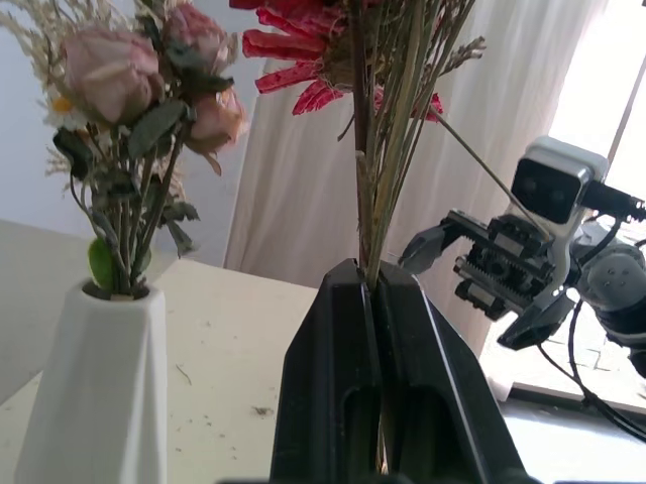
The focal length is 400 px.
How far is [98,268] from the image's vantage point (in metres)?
0.192

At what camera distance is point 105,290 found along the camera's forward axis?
0.640ft

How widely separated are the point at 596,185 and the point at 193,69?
0.232 m

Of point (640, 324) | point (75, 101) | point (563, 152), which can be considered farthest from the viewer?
point (640, 324)

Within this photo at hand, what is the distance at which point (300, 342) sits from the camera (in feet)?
0.225

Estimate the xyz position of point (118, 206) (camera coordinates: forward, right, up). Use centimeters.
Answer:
(18.9, -9.8, 1.9)

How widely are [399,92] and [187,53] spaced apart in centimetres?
14.2

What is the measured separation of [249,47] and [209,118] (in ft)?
0.320

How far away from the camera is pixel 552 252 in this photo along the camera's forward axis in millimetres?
241

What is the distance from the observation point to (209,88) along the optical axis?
0.198m

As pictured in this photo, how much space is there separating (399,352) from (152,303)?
158 mm

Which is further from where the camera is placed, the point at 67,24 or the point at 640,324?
the point at 640,324

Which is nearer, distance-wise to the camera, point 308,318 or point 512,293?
point 308,318

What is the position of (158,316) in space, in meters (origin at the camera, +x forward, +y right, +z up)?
(0.196, -0.081, -0.035)

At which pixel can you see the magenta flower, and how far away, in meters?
(302, 62), 0.114 meters

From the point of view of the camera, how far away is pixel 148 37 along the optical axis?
0.574ft

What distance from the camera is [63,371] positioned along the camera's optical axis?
0.185m

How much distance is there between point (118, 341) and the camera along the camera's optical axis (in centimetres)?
18.4
